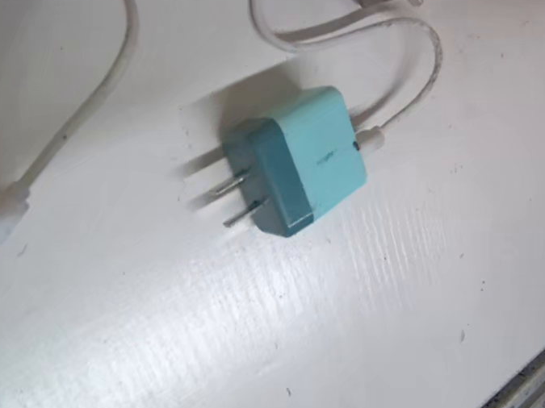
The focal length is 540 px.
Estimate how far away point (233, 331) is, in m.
0.225
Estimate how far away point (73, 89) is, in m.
0.178
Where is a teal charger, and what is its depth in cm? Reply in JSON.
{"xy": [293, 156], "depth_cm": 19.7}
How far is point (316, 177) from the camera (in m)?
0.204
